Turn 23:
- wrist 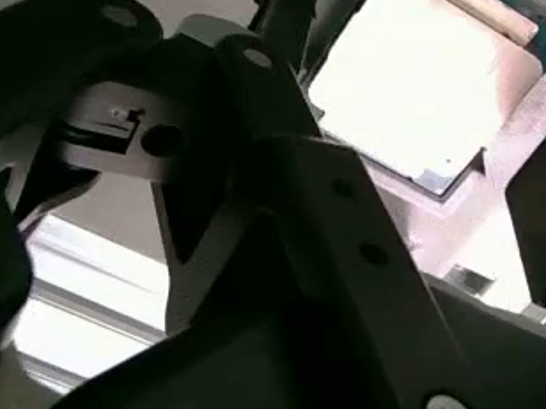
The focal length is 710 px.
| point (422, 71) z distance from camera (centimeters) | 15.2 |
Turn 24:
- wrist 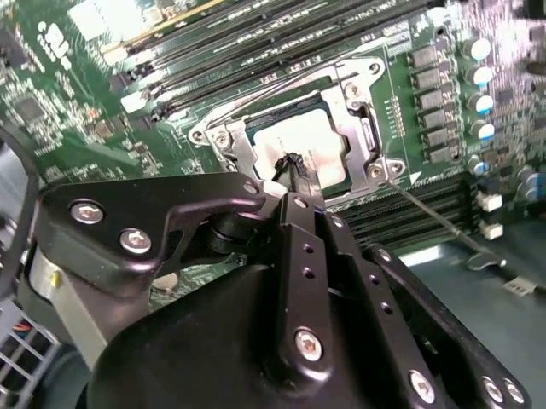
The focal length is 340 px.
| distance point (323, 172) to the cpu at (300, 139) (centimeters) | 2.3 |
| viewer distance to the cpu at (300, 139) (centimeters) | 17.1 |
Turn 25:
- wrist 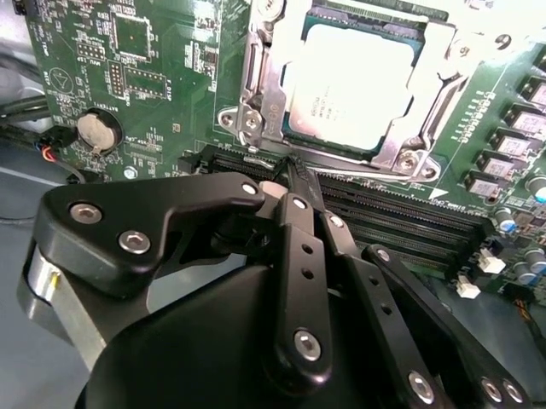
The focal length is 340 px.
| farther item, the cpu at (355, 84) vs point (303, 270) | cpu at (355, 84) |
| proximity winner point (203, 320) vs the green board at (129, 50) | point (203, 320) |
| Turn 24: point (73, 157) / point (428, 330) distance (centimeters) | 18.9 |
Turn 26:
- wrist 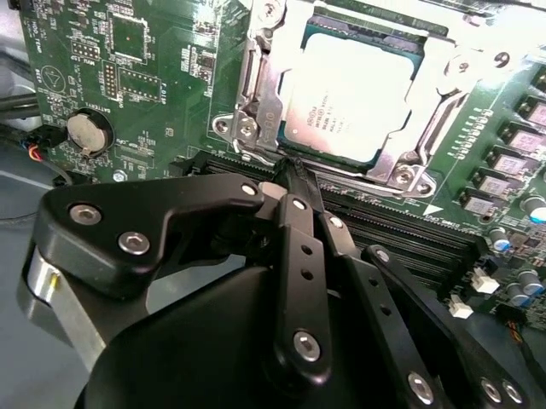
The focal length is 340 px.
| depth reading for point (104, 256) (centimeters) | 6.7 |
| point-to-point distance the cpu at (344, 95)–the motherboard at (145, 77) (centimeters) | 8.8 |
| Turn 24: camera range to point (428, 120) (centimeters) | 16.7 |
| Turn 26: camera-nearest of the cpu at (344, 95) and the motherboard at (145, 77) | cpu |
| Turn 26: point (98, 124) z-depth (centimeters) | 16.2 |
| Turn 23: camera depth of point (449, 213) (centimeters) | 17.8 |
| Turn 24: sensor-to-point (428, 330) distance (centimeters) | 9.9 |
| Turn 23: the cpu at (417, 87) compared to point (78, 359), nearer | cpu at (417, 87) |
